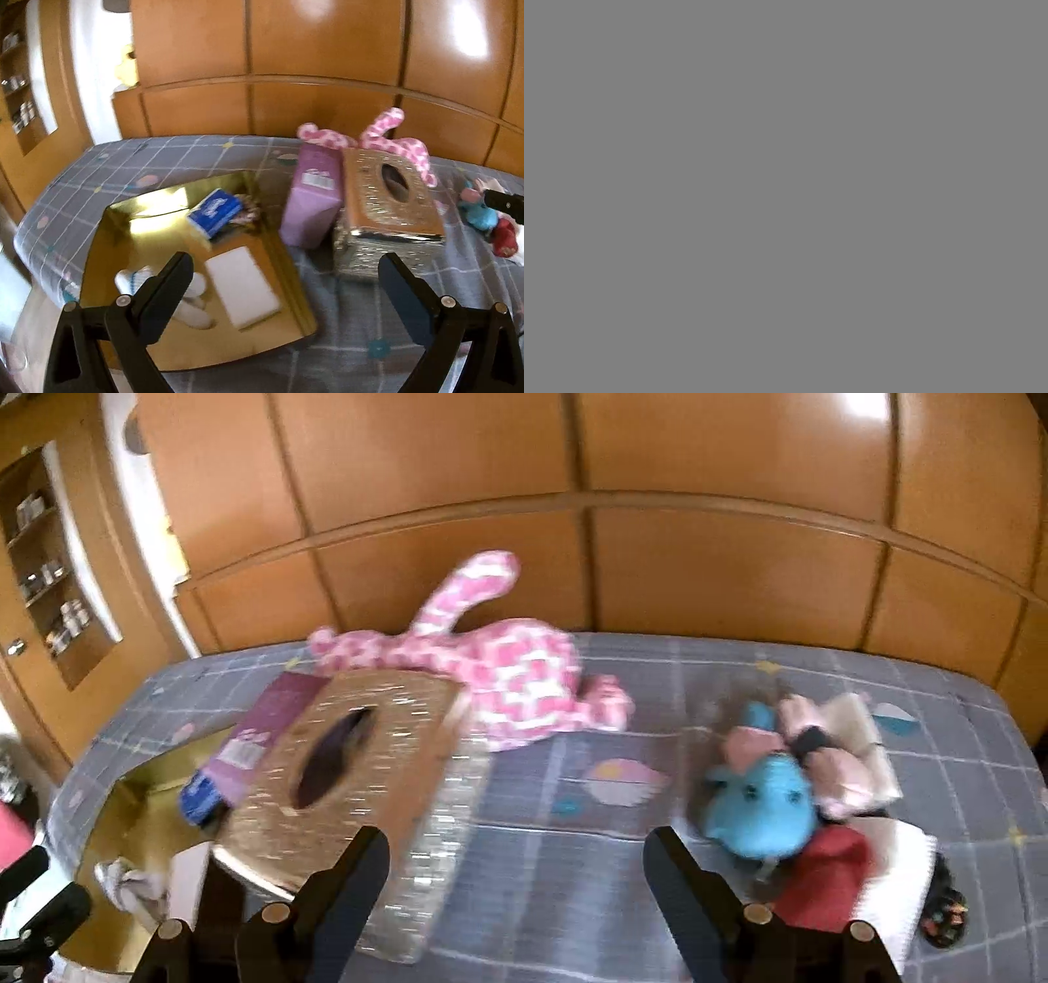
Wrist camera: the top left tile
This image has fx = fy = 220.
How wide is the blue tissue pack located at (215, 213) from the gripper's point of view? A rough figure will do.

7 cm.

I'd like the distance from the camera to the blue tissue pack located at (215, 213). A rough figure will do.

31 cm.

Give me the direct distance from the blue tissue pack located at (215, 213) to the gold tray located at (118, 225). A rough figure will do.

21 cm.

